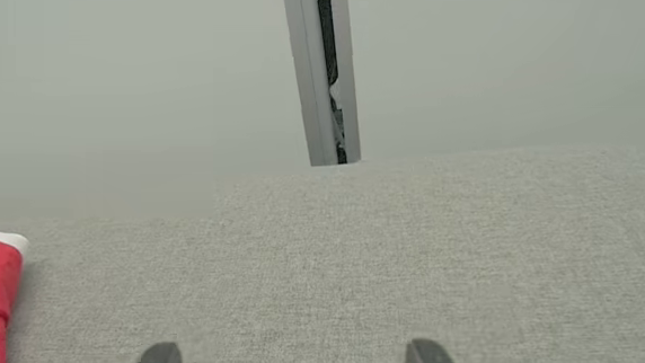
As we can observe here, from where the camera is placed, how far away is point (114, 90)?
27.64 inches

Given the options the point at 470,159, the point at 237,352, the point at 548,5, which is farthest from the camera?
the point at 548,5

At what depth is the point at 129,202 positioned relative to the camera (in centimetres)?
40.6

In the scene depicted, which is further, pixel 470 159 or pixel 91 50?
pixel 91 50

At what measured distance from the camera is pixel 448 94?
693 millimetres

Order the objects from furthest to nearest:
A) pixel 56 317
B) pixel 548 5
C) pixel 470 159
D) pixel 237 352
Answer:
pixel 548 5, pixel 470 159, pixel 56 317, pixel 237 352

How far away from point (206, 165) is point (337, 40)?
0.723ft

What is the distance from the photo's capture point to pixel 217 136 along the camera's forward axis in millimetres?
721

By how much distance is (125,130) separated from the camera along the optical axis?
72.2 cm

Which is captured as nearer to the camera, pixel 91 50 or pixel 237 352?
pixel 237 352

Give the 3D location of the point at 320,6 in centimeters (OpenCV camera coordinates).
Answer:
(-0.5, -19.0, 67.7)

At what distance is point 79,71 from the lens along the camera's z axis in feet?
2.28

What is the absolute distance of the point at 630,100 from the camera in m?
0.68

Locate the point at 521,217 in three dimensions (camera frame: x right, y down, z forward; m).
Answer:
(0.107, 0.020, 0.312)

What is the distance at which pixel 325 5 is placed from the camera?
0.68 metres

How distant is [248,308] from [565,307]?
14.1cm

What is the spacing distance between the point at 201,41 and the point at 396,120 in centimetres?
24.5

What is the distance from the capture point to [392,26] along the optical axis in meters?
0.67

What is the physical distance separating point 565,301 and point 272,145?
20.48 inches

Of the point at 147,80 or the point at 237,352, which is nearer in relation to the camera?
the point at 237,352

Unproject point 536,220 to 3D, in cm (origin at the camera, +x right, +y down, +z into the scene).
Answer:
(11.3, 2.2, 30.6)

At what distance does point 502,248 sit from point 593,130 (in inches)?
18.80

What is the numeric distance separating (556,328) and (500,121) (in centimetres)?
50.5
